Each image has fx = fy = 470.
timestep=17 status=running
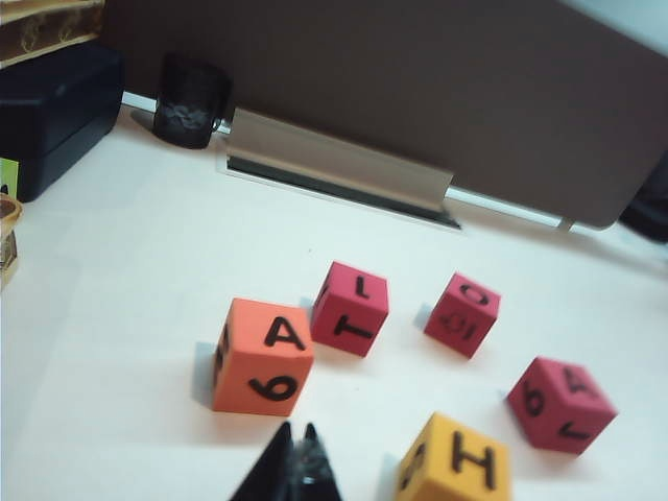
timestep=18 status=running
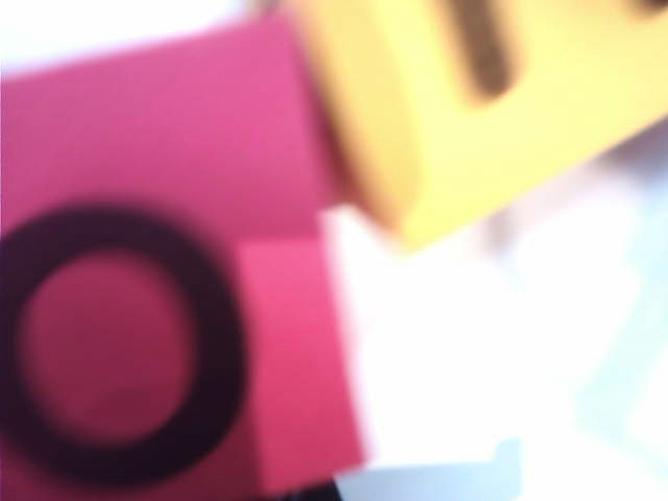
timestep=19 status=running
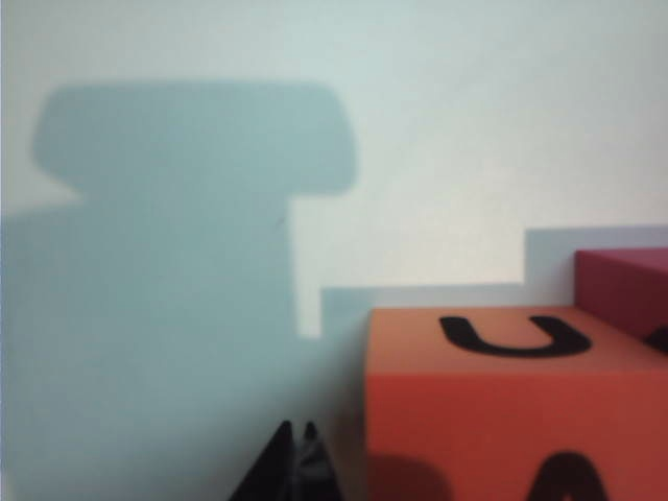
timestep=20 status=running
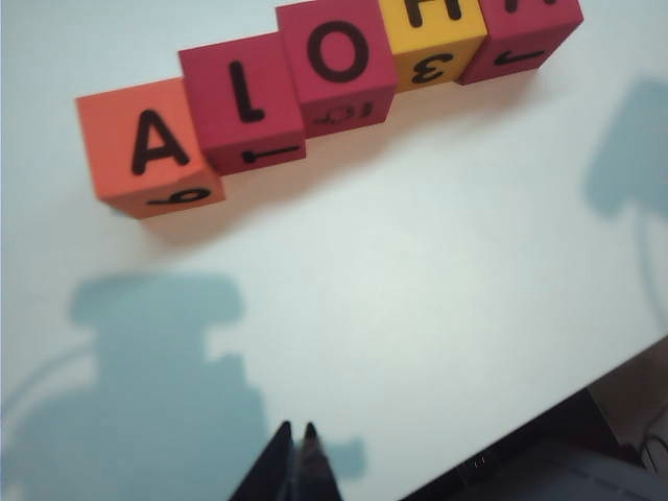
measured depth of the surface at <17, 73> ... 0.272 metres.
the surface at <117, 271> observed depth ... 0.265 metres.
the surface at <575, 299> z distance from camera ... 0.277 metres.
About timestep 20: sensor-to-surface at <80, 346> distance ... 0.260 metres.
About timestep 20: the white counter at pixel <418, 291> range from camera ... 0.272 metres.
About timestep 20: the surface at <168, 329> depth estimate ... 0.263 metres.
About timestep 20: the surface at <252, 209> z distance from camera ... 0.272 metres.
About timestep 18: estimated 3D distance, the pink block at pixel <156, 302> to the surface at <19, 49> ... 0.071 metres.
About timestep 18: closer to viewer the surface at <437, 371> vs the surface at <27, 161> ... The surface at <27, 161>.
